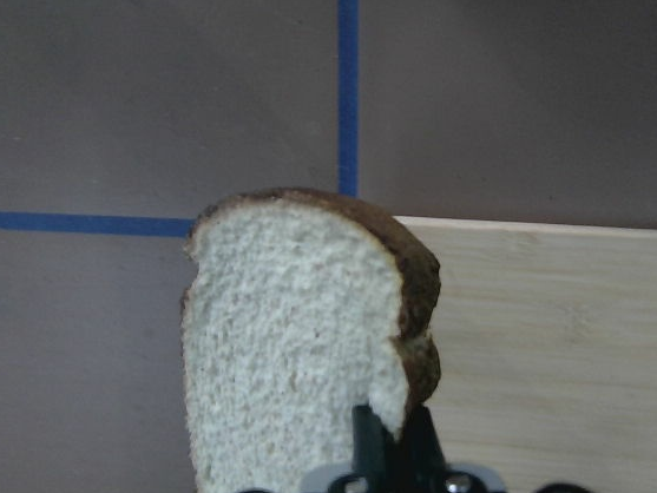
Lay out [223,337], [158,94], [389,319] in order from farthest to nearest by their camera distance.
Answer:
1. [158,94]
2. [223,337]
3. [389,319]

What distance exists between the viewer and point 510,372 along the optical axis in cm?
26.4

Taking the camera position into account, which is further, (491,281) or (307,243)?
(491,281)

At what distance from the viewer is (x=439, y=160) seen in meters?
0.268

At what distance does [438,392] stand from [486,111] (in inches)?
5.49

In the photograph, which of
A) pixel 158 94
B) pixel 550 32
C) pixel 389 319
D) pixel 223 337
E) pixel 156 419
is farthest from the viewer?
pixel 156 419

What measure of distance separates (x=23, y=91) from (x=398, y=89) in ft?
0.655

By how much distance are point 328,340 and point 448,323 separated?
0.122 m

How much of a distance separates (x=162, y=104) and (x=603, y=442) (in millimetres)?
281

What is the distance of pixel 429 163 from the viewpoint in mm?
269

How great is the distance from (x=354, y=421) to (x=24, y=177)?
0.817 ft

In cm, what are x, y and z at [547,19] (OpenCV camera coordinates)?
(10.1, -10.5, 24.9)

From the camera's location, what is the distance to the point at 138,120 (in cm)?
29.0

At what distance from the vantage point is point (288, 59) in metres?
0.271

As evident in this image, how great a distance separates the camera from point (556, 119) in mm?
256

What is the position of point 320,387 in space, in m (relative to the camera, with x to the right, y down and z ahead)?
(-0.002, 0.042, 0.164)

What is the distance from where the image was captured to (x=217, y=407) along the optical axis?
0.612 ft

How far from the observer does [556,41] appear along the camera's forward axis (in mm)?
250

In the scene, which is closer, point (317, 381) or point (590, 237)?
point (317, 381)

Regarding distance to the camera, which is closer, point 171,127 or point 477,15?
point 477,15

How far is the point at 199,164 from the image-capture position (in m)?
0.288

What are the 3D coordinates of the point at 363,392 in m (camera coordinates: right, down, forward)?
(0.010, 0.041, 0.154)

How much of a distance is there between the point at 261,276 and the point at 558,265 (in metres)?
0.156
